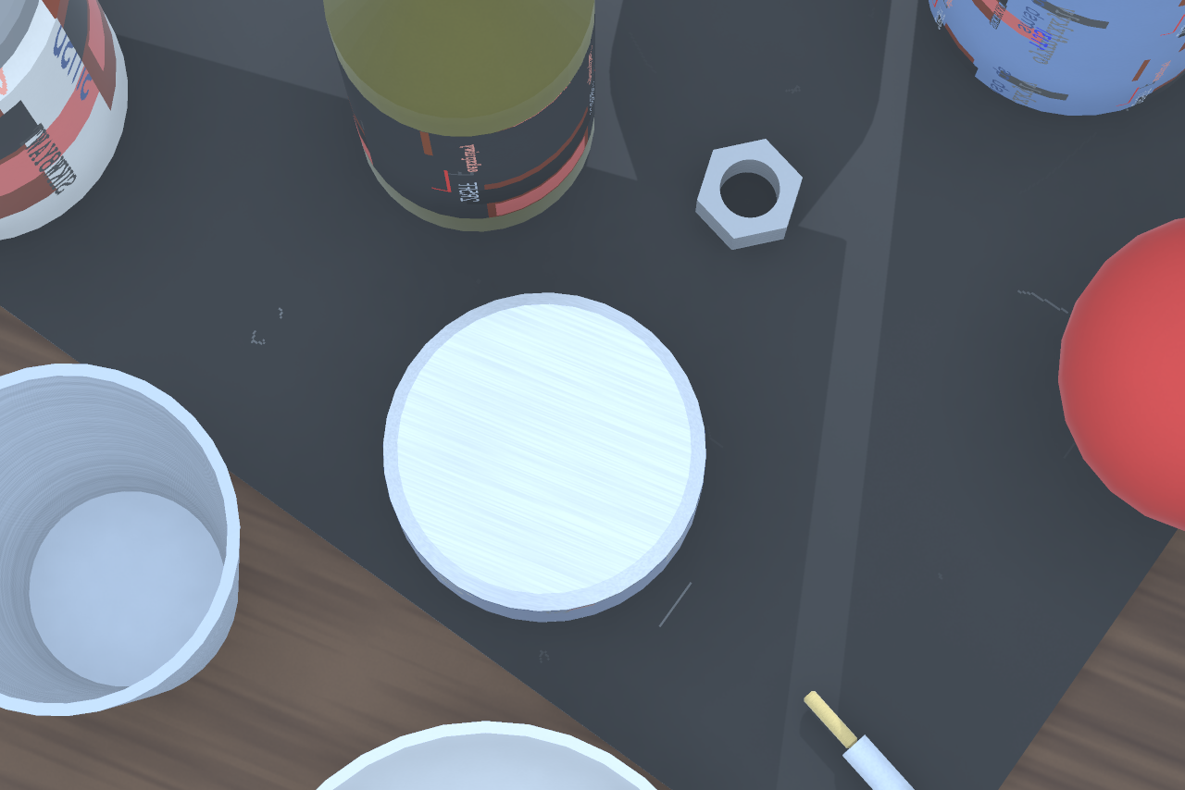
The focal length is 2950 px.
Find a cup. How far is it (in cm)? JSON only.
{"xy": [107, 541], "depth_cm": 80.0}
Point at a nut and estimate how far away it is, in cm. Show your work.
Location: (758, 164)
Edge pixels: (731, 248), (766, 138)
Apparent size = sqrt((766 - 731)^2 + (248 - 138)^2) = 115 px
Actual size: about 3.2 cm
Depth = focal length * actual size / apparent size = 2950 * 3.2 / 115 = 82.1 cm
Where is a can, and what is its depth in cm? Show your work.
Location: (544, 456)
Edge pixels: (483, 305), (609, 607)
Apparent size = sqrt((609 - 483)^2 + (607 - 305)^2) = 327 px
Actual size: about 8.6 cm
Depth = focal length * actual size / apparent size = 2950 * 8.6 / 327 = 77.6 cm
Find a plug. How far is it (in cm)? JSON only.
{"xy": [859, 750], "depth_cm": 78.3}
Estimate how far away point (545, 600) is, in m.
0.765
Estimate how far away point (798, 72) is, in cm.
82.6
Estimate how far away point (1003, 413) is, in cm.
80.8
